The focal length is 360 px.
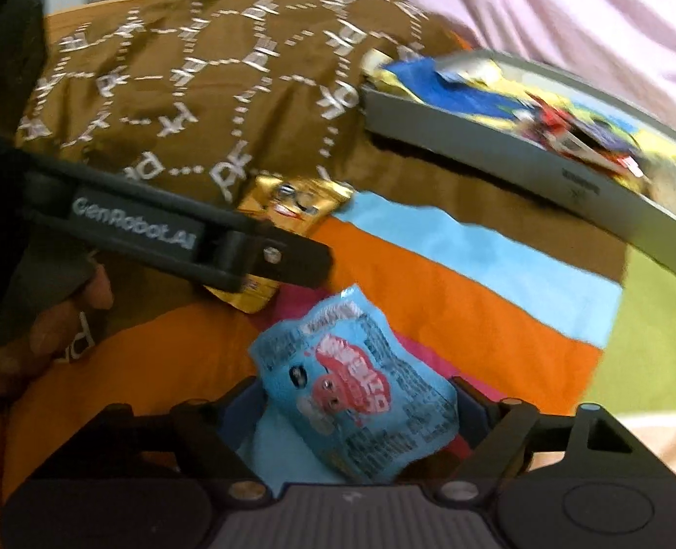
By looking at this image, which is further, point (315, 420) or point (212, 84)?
point (212, 84)

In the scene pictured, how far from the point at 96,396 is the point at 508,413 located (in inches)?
6.34

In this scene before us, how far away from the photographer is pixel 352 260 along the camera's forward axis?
19.2cm

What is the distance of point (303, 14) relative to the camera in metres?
0.274

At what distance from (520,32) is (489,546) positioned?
0.480m

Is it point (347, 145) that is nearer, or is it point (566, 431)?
point (566, 431)

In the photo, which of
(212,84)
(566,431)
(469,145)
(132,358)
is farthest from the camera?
(212,84)

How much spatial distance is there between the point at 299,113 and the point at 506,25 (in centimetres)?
30.5

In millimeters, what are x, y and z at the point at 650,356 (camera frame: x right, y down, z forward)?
(160, 39, 131)

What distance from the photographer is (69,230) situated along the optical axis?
2.88 inches

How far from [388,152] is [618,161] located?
0.563 feet

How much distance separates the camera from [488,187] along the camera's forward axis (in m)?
0.223

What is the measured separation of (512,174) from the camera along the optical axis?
0.668 ft

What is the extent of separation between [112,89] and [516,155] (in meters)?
0.336

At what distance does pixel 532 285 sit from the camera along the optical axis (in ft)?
0.549

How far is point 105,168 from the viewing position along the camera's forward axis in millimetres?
225

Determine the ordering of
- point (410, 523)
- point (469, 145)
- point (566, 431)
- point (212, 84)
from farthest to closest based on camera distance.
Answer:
point (212, 84)
point (469, 145)
point (566, 431)
point (410, 523)

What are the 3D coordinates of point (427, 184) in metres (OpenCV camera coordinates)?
(0.061, -0.063, 0.241)

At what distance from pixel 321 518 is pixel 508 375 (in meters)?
0.130

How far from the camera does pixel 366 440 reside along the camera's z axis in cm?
12.3

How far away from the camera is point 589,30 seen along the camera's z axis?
10.24 inches

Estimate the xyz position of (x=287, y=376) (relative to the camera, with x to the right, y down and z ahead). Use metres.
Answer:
(-0.020, 0.040, 0.139)
